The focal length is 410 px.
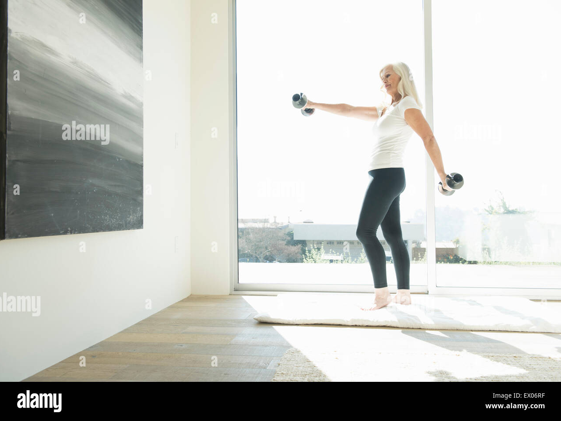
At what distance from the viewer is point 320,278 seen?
10.0 ft

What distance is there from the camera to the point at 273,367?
1.52 metres

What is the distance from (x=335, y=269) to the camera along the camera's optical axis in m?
3.04

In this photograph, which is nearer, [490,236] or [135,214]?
[135,214]

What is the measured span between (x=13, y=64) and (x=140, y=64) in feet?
3.22

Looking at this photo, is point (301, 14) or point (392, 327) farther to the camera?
point (301, 14)

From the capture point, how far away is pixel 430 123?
2.98 metres

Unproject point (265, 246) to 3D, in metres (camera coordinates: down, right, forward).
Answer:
(0.27, -0.11, 3.12)

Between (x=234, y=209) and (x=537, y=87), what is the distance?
2332mm

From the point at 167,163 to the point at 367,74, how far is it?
63.0 inches

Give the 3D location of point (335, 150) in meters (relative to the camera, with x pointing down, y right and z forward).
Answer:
(-0.45, 0.41, 3.06)

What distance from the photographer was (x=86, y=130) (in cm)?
174

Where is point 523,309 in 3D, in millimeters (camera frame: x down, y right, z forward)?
(574, 1408, 2374)

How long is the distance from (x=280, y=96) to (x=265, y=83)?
0.16m

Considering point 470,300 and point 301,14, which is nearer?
point 470,300

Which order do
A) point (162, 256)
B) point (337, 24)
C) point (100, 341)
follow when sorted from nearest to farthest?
1. point (100, 341)
2. point (162, 256)
3. point (337, 24)

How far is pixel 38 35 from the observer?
57.9 inches

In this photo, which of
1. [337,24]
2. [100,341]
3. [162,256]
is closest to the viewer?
[100,341]

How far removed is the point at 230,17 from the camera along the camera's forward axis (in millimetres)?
3147

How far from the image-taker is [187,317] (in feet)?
7.69

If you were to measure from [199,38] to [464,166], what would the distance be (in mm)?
2201

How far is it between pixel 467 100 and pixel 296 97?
1337 mm

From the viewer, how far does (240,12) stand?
126 inches
